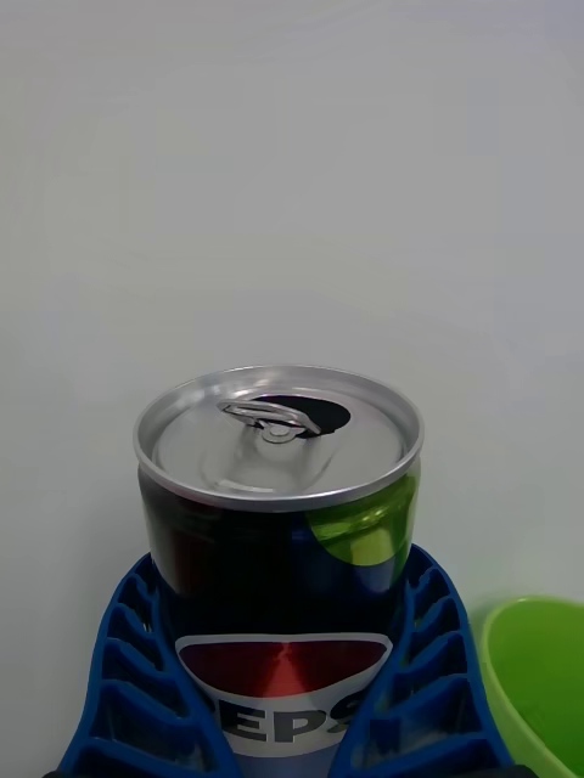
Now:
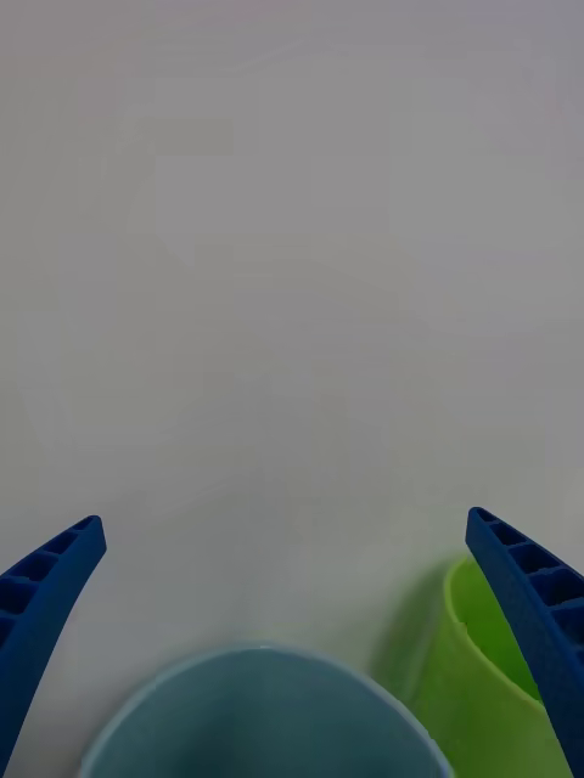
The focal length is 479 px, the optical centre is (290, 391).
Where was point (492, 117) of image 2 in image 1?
[532, 148]
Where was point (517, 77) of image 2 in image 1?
[560, 106]
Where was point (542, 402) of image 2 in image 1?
out of view
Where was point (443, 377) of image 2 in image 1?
[480, 417]
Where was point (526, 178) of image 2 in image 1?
[570, 209]
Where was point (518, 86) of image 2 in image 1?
[561, 115]
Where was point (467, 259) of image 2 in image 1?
[506, 295]
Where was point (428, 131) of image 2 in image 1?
[464, 166]
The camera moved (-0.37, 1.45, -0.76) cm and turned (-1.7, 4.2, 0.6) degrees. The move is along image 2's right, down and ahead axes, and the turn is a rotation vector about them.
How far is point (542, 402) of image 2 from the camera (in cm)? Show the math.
In image 1: out of view, so can't triangulate
Depth ~ 36.4 cm
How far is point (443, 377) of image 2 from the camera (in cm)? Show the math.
In image 1: (480, 417)
Lens distortion: small
Corrected for the turn = (480, 417) rotated by (1.7, -4.2, -0.6) degrees = (440, 401)
Disparity in y = 401 - 377 = 24 px
Pixels from centre = 401 - 391 = 10 px
Depth = (focal length * move down - pixels from centre * move ahead) / disparity = (479 * 1.45 - 10 * (-0.76)) / 24 = (694.55 - (-7.6)) / 24 = 702.15 / 24 = 29.3 cm
